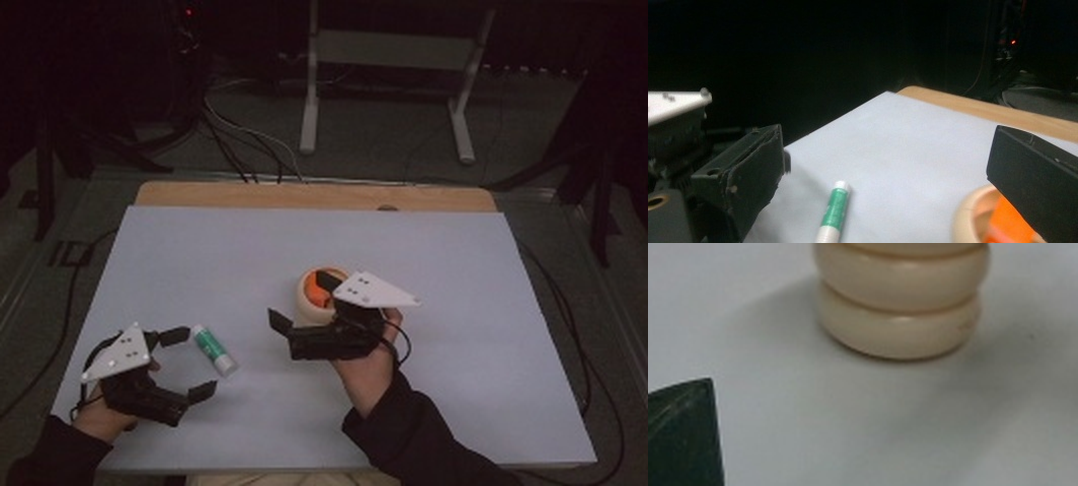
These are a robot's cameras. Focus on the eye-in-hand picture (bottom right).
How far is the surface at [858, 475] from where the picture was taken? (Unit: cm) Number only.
21.8

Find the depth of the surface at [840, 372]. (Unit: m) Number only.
0.278

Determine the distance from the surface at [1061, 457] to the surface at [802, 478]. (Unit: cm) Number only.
12.3

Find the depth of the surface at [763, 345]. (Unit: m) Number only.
0.297

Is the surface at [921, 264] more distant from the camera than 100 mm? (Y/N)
Y

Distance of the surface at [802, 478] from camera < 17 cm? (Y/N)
N

